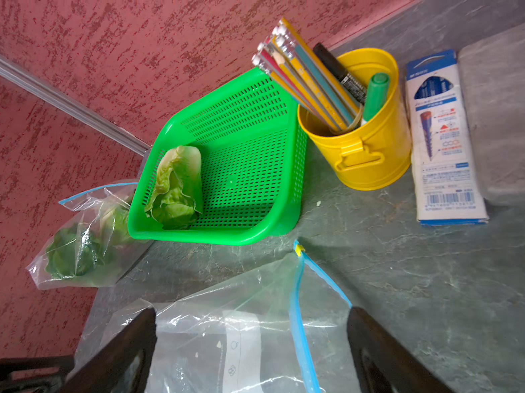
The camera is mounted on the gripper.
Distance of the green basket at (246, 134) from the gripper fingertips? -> About 40.5 centimetres
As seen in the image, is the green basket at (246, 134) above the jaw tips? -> Yes
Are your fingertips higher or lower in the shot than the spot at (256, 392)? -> Higher
